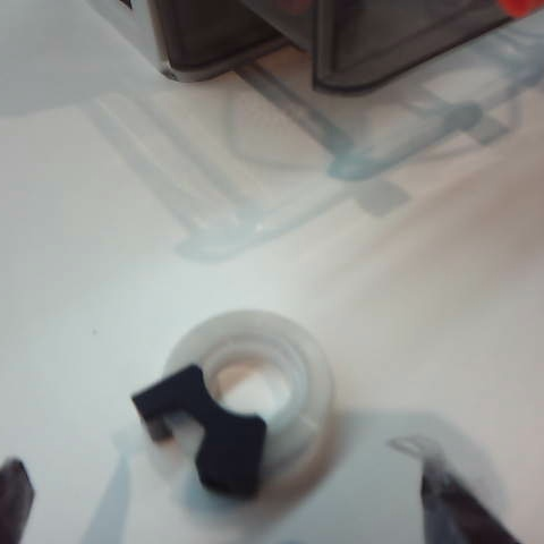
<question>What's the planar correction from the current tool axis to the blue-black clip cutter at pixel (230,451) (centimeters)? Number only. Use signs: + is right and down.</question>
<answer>(-0.2, 2.5)</answer>
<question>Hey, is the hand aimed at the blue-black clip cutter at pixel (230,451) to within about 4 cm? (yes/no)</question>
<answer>yes</answer>
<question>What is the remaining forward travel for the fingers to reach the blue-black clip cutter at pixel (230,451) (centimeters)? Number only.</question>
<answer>2.9</answer>
